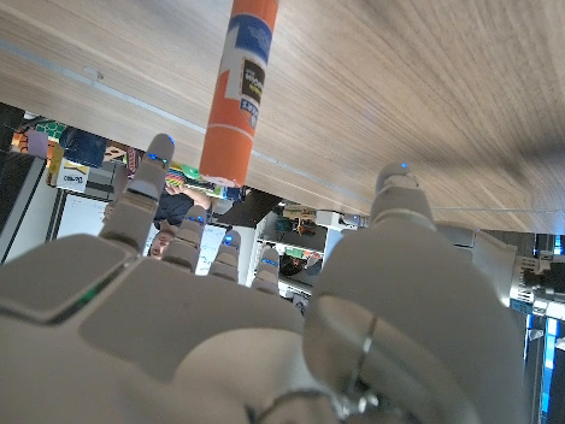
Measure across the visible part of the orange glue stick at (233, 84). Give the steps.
Actual size ≈ 2.5 cm
Edge pixels: (217, 81), (262, 90)
Size in the image = √((262 − 217)² + (90 − 81)²) = 46 px
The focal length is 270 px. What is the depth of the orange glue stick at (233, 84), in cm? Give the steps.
Distance = focal length × actual size ÷ size in the image = 270 × 2.5 ÷ 46 = 14.7 cm
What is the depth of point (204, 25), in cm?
19.1
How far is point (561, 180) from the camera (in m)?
0.310
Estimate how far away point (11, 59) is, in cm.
30.3
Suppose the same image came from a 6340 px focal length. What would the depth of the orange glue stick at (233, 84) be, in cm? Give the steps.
Distance = focal length × actual size ÷ size in the image = 6340 × 2.5 ÷ 46 = 344.6 cm
